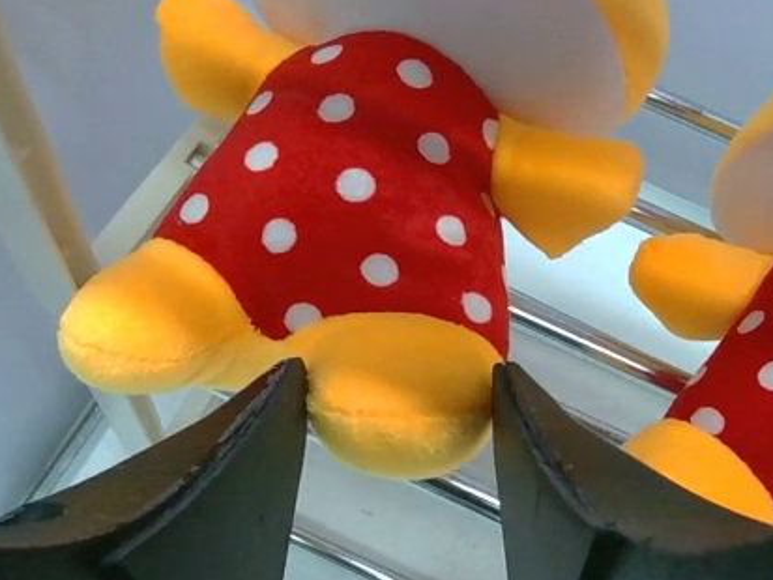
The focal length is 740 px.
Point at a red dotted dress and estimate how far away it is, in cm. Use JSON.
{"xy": [341, 203], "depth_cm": 15.4}
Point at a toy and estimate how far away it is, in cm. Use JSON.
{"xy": [437, 77], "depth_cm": 17.1}
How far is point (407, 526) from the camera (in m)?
0.371
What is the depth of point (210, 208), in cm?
15.8
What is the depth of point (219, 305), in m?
0.150
